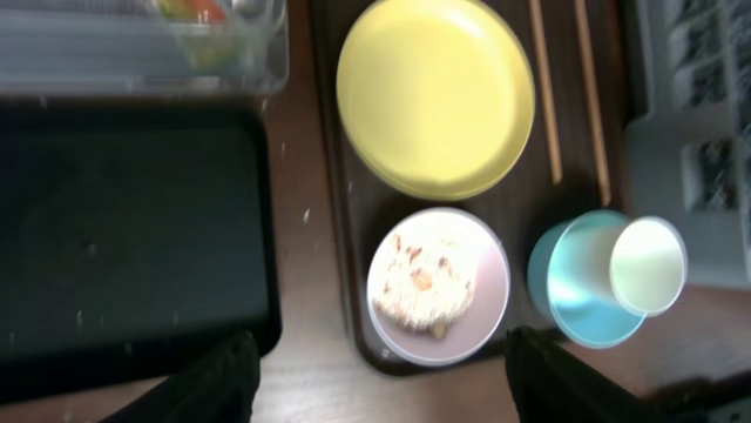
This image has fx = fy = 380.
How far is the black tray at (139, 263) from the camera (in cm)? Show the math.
Real size ≈ 20.9 cm
Edge pixels: (140, 103), (140, 378)
Size in the image = 378 - 103 = 275 px
Depth = focal length × real size / size in the image = 380 × 20.9 / 275 = 28.9 cm
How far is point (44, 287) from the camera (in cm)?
27.3
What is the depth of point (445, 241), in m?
0.331
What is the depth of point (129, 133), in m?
0.288
